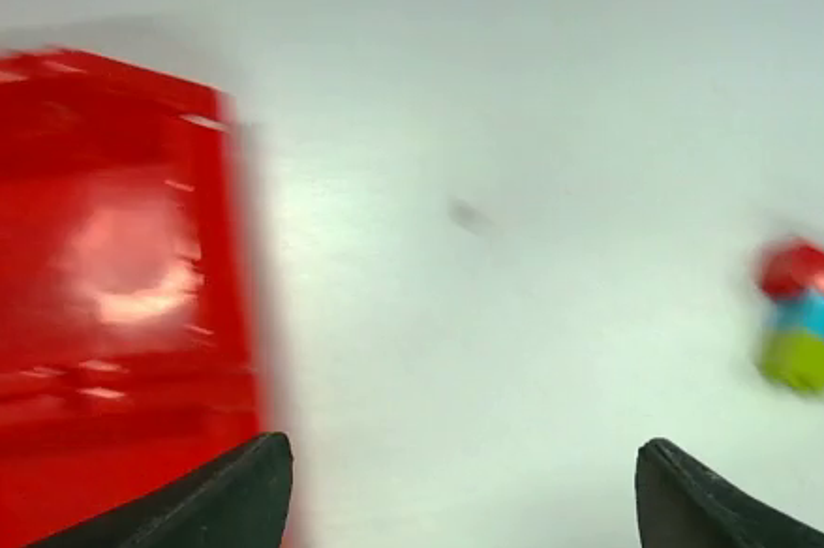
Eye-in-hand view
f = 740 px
After a horizontal flip (left swapped with right), which half of the image would the red tray located at (14, 402) be in, right or left? Answer: right
If the left and right halves of the photo were swapped, would the red tray located at (14, 402) end up in the right half? Answer: yes
